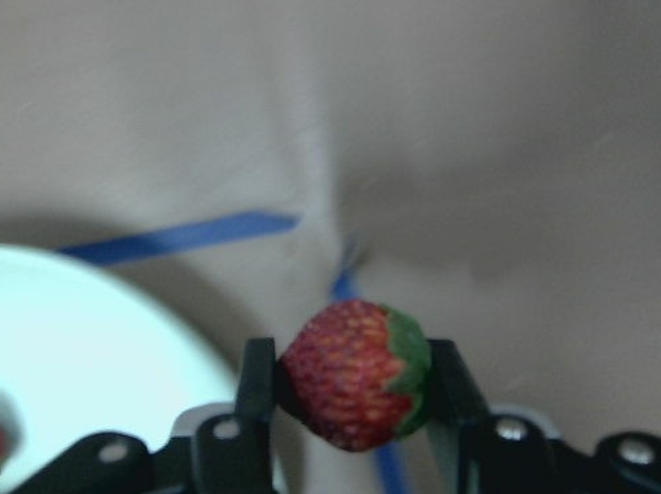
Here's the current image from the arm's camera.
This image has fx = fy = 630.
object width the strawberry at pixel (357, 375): 3.3cm.
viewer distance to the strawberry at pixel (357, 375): 13.2cm.
